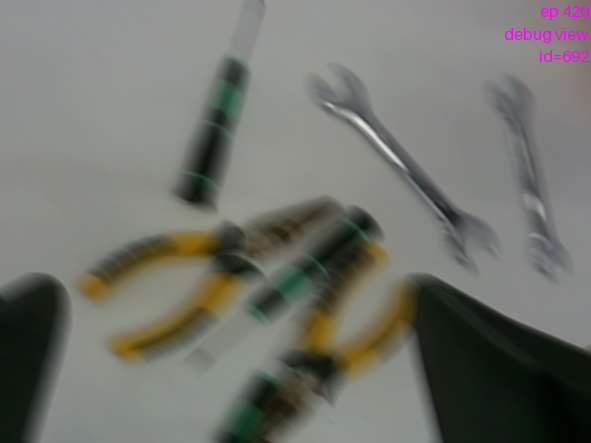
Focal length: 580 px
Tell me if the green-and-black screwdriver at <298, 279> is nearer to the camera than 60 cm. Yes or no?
Yes
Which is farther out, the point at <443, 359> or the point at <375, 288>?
point at <375, 288>
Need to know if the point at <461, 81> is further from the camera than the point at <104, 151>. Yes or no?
Yes
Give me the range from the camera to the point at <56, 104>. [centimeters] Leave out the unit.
33.1
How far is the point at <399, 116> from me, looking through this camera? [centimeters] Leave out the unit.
41.0
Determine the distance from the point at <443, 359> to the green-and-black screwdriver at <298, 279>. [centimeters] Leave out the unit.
23.2
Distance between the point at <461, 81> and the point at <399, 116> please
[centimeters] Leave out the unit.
6.2
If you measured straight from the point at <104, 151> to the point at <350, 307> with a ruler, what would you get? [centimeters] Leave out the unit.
18.2
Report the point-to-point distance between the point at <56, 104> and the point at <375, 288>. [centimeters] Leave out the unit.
22.9
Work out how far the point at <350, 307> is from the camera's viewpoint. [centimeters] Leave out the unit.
37.7
